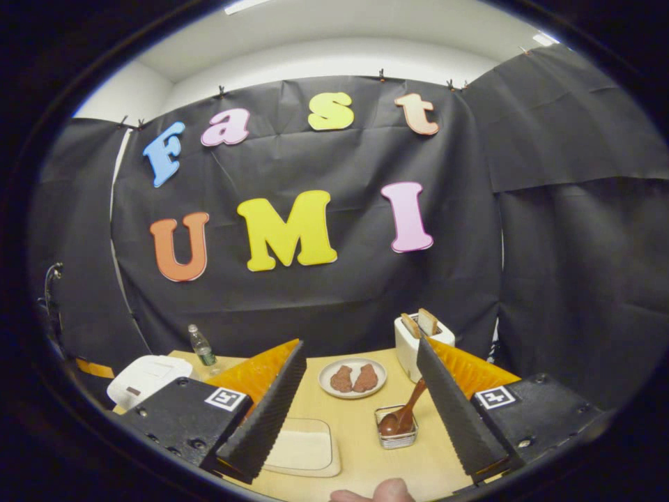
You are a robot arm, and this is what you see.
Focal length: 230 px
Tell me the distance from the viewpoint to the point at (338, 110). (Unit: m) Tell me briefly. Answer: The scene depth at the point at (338, 110) is 0.829 m.
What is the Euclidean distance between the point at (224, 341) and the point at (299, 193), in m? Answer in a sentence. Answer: A string stretched from the point at (224, 341) to the point at (299, 193) would measure 0.768 m.
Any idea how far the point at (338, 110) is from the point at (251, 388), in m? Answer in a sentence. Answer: Going straight from the point at (338, 110) to the point at (251, 388) covers 1.091 m.
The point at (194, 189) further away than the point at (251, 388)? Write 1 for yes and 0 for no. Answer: 1
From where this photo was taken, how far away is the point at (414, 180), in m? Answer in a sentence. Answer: The point at (414, 180) has a depth from the camera of 0.855 m.
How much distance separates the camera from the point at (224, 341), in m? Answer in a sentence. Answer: The camera sees the point at (224, 341) at a depth of 0.813 m.
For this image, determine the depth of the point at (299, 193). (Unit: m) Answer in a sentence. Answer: The z-distance from the camera to the point at (299, 193) is 0.831 m.
